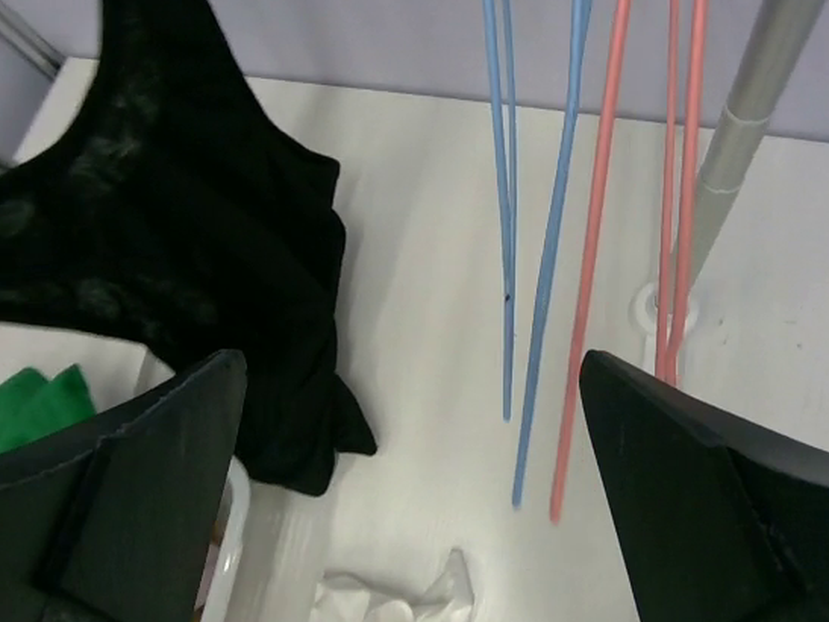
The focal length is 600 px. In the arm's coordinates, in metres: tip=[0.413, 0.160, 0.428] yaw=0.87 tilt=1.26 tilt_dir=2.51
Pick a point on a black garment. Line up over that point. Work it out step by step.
Black garment: at (175, 228)
Going straight down, the gripper lands at: (506, 479)
Error right in the image ~ -0.213 m
Error up in the image ~ 0.158 m
Image right, in the arm's axes = (cos(yaw), sin(yaw)) = (cos(0.87), sin(0.87)) = (0.645, 0.764)
Image up, in the arm's axes = (-sin(yaw), cos(yaw)) = (-0.764, 0.645)
Move = error right * image right + error up * image up = -0.213 * (0.645, 0.764) + 0.158 * (-0.764, 0.645) = (-0.258, -0.061) m
Target = tip + move = (0.413, 0.160) + (-0.258, -0.061) = (0.155, 0.099) m
Length of the move = sqrt((-0.258)**2 + (-0.061)**2) = 0.265 m
Already lined up (within 0.02 m)? 0.265 >= 0.02, so no
